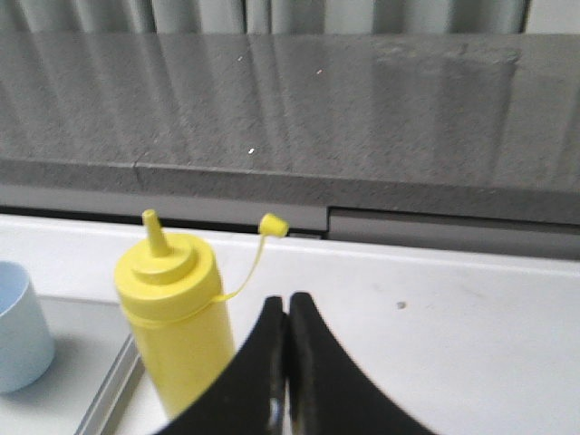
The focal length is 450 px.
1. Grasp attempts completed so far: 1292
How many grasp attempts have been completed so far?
1292 grasp attempts
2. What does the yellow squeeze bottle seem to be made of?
It seems to be made of plastic.
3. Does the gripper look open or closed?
It looks closed.
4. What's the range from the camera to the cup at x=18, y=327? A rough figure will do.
Approx. 31cm.
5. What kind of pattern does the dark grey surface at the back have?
Fine speckles
